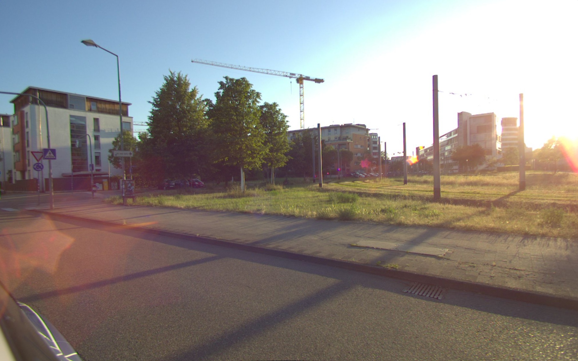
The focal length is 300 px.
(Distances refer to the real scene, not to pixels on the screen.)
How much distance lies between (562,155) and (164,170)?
3205 inches

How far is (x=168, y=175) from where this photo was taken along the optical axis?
26.7m

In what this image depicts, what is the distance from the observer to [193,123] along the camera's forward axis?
84.5ft

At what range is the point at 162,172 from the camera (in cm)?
2723

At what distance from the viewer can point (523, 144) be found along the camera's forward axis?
20191 mm

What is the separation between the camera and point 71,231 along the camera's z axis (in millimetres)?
9585

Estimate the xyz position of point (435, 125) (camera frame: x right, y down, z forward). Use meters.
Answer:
(7.93, -2.74, 15.74)

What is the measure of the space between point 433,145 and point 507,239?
35.5 feet

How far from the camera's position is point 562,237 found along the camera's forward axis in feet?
19.5

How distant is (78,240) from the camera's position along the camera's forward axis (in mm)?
7871

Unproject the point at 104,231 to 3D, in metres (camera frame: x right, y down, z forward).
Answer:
(-5.61, 1.58, 9.35)

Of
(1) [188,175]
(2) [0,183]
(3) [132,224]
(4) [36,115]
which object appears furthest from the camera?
(2) [0,183]

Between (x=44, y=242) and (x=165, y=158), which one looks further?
(x=165, y=158)

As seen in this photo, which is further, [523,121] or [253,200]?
[523,121]

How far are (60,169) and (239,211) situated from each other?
47.3 metres

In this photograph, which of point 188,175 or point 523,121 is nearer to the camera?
point 523,121

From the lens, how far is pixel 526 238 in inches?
236

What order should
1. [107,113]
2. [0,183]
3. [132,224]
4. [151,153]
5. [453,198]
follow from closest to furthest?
[132,224]
[453,198]
[151,153]
[107,113]
[0,183]

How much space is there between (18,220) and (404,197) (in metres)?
19.0

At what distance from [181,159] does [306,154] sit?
27028 millimetres

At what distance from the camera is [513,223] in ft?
24.3

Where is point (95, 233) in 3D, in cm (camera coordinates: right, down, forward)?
(-568, 158, 901)

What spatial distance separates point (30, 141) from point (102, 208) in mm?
38970
